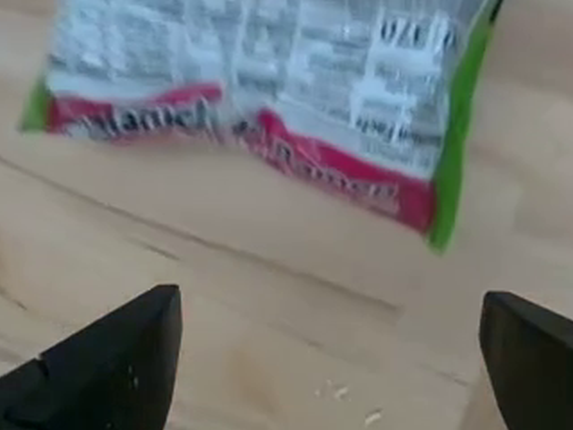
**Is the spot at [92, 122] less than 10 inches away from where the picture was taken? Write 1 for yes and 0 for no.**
1

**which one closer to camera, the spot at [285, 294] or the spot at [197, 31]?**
The spot at [197, 31]

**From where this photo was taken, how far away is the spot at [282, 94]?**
6.0 inches

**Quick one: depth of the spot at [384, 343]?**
7.5 inches

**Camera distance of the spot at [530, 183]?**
7.0 inches

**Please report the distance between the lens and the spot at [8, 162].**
8.3 inches

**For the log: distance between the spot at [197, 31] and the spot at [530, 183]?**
4.3 inches

